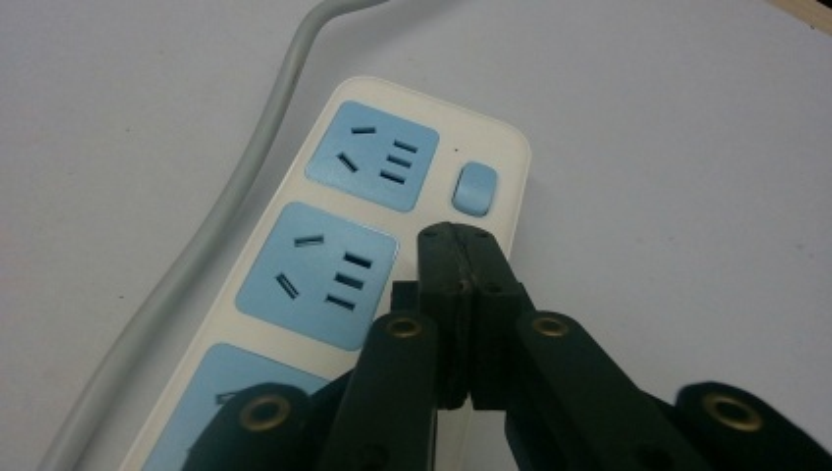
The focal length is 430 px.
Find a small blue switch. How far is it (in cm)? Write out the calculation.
Pixel: (475, 187)
Endpoints: (458, 184), (494, 195)
Apparent span = sqrt((494 - 458)**2 + (195 - 184)**2) = 38 px
Real span ~ 1.1 cm
Depth = focal length * real span / apparent span = 430 * 1.1 / 38 = 12.4 cm
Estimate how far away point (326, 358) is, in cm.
10.3
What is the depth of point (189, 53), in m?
0.178
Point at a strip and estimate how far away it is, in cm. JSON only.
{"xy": [344, 244], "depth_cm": 11.7}
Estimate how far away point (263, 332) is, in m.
0.104
